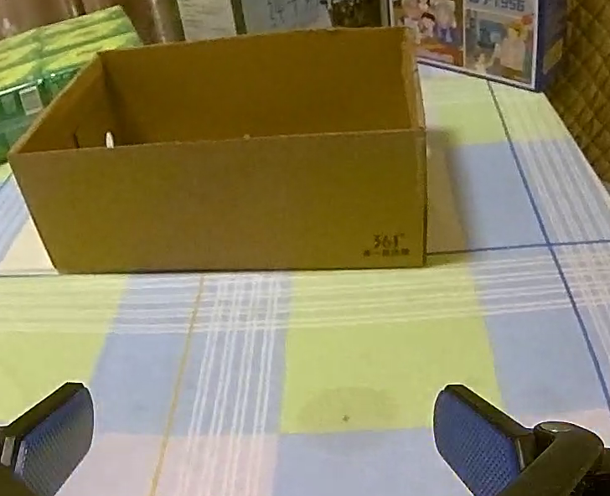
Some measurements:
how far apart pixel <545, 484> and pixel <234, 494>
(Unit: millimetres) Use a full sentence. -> Taking depth into account, pixel <545, 484> and pixel <234, 494> are 317 mm apart.
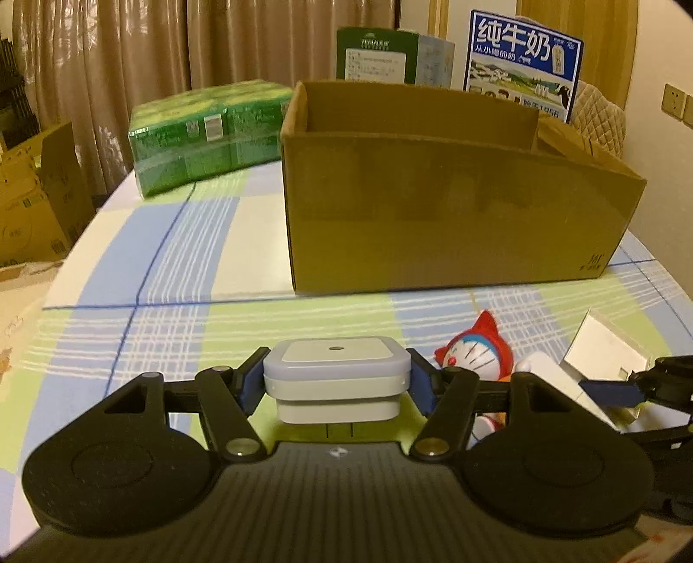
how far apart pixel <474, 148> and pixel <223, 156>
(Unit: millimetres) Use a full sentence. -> Taking depth into account, pixel <474, 148> and pixel <223, 156> are 334 mm apart.
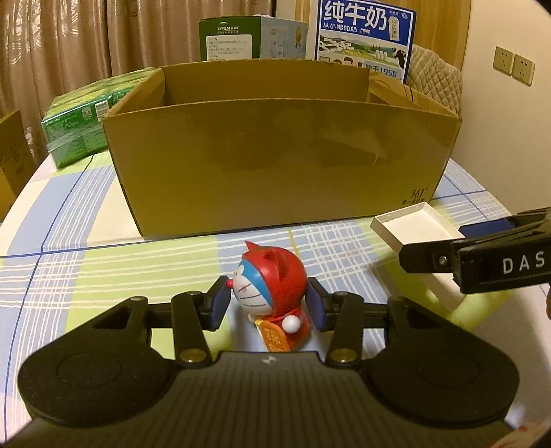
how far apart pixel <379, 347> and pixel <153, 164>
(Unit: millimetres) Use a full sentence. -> Taking depth into account, pixel <379, 347> and pixel <153, 164> are 219 mm apart.
